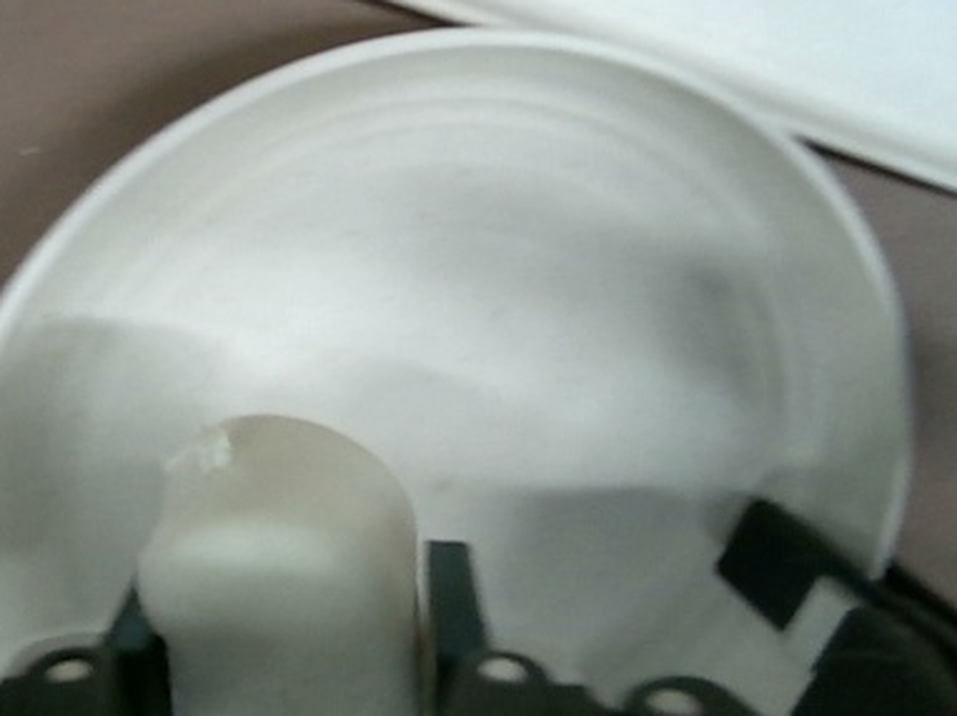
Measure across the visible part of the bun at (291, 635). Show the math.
Actual size ≈ 3.5 cm
Edges: (166, 640), (424, 631)
Apparent size = √((424 - 166)² + (640 - 631)²) = 258 px
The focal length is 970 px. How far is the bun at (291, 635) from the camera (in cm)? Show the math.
Depth = focal length · actual size / apparent size = 970 · 3.5 / 258 = 13.2 cm
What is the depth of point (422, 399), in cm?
19.9
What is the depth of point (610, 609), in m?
0.216
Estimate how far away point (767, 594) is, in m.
0.192
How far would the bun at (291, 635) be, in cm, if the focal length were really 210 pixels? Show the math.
Depth = focal length · actual size / apparent size = 210 · 3.5 / 258 = 2.8 cm
